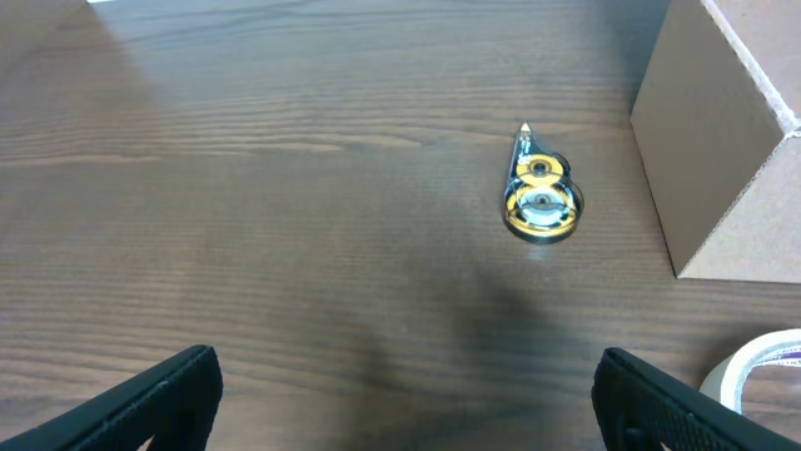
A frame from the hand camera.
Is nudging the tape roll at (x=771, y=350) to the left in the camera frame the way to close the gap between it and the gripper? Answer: Yes.
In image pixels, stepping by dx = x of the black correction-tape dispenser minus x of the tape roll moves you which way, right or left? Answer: Left.
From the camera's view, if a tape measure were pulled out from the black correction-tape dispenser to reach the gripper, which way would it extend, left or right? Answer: Left.
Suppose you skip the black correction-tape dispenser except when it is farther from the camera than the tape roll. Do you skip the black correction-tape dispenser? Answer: No.
